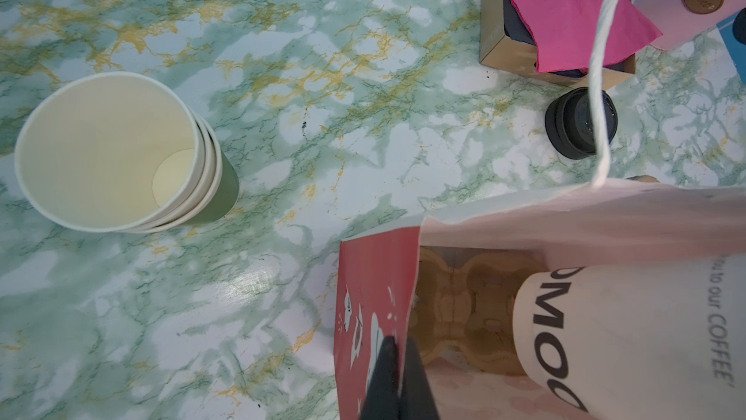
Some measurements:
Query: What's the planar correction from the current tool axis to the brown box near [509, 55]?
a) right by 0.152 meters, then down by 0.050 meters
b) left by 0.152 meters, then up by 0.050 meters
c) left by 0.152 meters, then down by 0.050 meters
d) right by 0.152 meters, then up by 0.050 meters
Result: d
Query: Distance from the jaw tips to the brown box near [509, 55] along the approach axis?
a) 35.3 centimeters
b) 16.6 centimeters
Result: a
